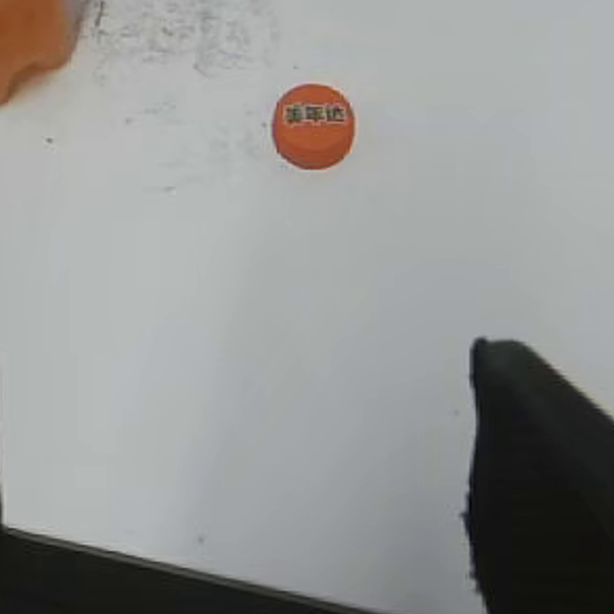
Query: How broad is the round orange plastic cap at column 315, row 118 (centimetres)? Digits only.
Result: 2.8
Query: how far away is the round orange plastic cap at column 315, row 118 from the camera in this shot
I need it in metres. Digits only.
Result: 0.356
